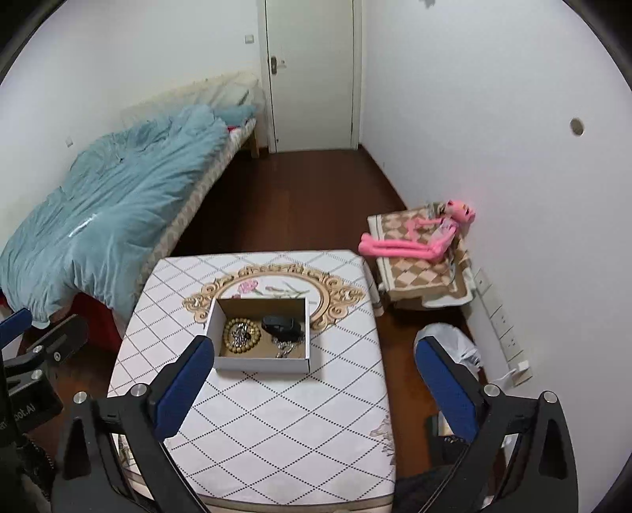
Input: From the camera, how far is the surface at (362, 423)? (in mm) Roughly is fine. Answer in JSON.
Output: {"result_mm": 338}
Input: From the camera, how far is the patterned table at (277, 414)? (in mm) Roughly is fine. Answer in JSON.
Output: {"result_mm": 351}
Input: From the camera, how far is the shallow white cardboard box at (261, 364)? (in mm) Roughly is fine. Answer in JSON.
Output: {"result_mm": 369}
